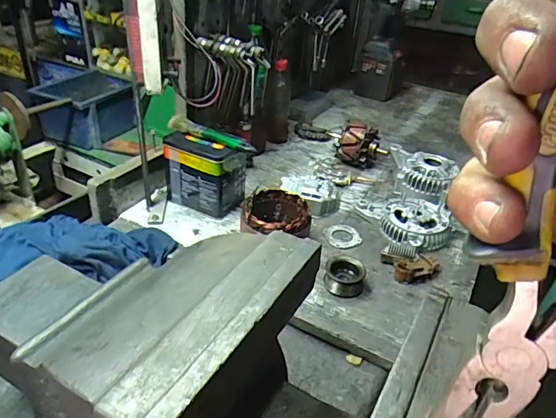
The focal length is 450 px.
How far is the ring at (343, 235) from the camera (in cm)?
78.3
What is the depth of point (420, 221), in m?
0.780
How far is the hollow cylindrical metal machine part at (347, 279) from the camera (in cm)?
67.8
